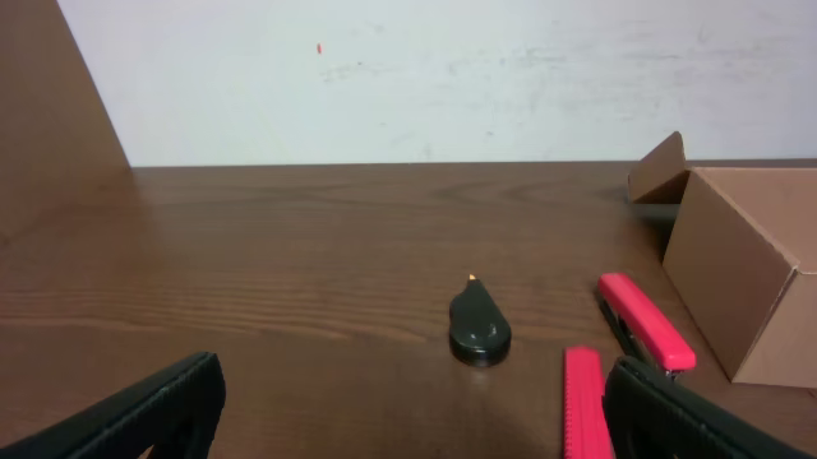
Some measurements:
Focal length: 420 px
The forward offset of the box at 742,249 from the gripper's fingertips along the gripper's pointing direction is 16.9 centimetres.
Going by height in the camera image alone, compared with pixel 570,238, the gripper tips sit lower.
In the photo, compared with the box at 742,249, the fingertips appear lower.
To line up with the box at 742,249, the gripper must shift right.
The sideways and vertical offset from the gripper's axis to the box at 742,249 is 22.0 centimetres to the right and 5.9 centimetres down.
